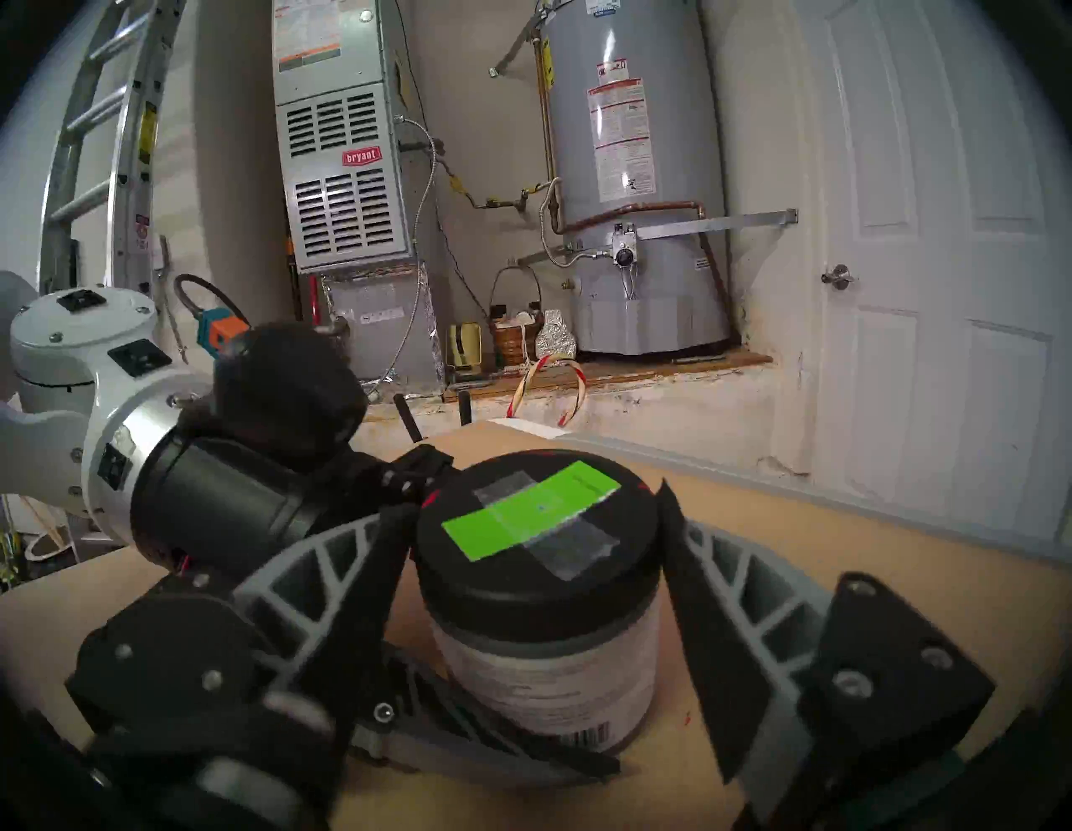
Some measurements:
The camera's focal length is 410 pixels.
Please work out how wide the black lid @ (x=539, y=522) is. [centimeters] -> 6 centimeters
